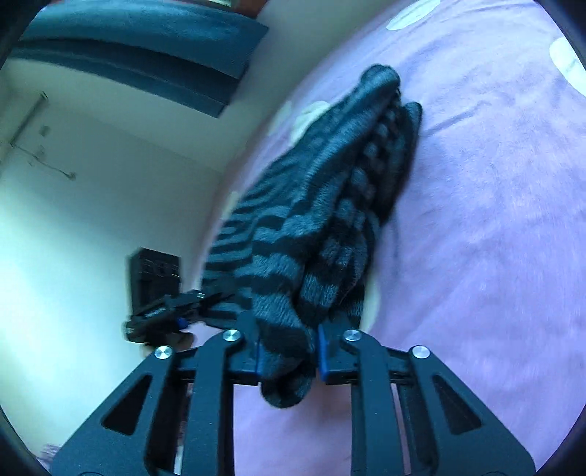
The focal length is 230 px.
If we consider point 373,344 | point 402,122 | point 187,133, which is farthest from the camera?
point 187,133

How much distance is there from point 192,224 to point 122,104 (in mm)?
795

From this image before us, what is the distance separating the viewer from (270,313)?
0.085 metres

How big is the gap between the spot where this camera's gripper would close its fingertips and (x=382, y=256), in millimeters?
60

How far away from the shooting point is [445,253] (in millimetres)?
93

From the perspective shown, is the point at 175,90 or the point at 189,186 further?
the point at 189,186

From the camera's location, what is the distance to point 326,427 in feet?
0.357

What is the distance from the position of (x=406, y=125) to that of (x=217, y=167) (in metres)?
1.206

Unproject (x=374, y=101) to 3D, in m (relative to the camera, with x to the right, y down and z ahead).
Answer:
(0.053, -0.087, 0.118)

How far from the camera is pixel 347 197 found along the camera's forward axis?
113 mm

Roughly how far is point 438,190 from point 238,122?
0.899 m

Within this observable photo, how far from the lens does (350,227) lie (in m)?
0.113

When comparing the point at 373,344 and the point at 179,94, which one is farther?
the point at 179,94

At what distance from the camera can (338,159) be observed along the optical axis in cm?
10.9

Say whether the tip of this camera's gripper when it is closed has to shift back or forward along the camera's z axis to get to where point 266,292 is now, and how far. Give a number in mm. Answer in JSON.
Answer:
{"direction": "back", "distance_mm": 39}

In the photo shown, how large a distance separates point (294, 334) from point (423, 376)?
0.051 m

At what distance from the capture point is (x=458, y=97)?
0.099 metres

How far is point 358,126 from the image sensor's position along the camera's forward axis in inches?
4.44

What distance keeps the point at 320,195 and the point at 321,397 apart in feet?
0.423

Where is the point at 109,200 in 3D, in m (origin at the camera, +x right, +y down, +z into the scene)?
(-0.993, -0.214, 0.927)

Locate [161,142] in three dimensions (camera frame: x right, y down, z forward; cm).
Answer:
(-73.5, -54.6, 104.3)

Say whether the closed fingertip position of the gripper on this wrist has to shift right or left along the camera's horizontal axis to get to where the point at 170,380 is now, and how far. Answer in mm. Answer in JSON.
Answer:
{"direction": "left", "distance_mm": 41}

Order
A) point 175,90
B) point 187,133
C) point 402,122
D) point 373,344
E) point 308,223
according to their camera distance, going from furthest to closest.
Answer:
point 187,133, point 175,90, point 402,122, point 308,223, point 373,344

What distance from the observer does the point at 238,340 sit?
77 mm

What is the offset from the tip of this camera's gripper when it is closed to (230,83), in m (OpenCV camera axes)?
(-0.187, -0.510, 0.424)

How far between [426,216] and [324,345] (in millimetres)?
88

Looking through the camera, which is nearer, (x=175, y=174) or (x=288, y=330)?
(x=288, y=330)
